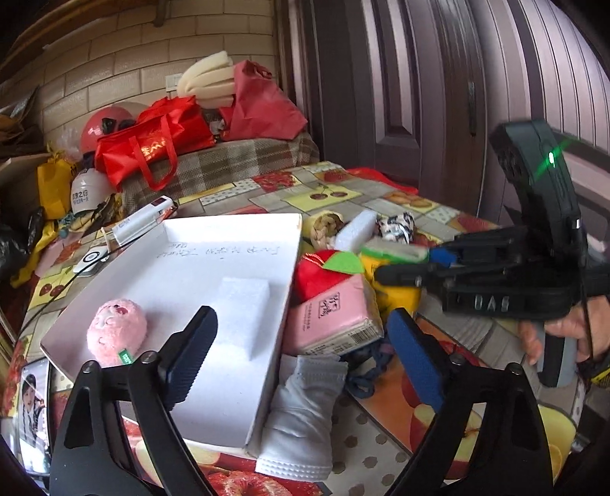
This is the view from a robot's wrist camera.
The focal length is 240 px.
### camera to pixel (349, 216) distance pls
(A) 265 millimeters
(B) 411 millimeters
B

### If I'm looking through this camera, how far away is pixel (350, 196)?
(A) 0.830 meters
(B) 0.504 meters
B

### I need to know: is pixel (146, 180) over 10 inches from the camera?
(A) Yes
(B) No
A

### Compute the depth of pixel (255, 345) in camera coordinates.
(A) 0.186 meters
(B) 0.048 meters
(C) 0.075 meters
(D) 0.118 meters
A

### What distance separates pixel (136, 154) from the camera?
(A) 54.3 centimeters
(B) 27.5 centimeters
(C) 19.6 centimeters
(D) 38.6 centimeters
A

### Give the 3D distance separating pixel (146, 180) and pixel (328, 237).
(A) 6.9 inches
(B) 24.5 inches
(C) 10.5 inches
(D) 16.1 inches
B

